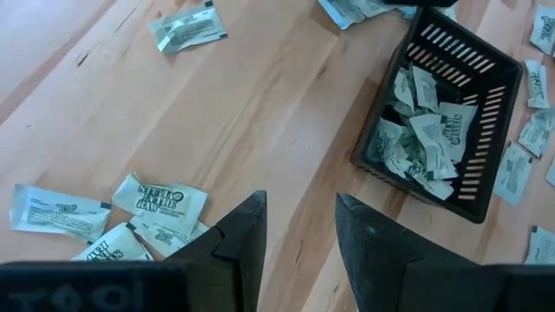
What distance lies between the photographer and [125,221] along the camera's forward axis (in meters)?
0.210

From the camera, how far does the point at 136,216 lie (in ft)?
0.684

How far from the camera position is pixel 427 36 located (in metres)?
0.264

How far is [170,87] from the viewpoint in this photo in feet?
0.772

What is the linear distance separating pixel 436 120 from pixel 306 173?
0.425 feet

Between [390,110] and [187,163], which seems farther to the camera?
[390,110]

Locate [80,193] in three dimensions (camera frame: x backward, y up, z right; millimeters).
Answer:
(-207, -26, -148)

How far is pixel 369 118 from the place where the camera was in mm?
235

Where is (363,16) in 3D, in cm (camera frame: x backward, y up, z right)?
(-28.8, 14.7, 8.7)

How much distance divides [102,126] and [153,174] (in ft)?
0.179

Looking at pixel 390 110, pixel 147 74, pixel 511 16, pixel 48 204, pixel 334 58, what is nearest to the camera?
pixel 48 204

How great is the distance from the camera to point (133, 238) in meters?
0.205

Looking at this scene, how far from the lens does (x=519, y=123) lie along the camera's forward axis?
0.308 m

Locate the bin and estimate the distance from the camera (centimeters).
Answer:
[486,130], 25.0 centimeters

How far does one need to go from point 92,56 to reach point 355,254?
0.251 meters

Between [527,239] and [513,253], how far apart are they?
24 millimetres

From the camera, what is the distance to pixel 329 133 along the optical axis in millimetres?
259

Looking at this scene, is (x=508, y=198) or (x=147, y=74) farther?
(x=508, y=198)
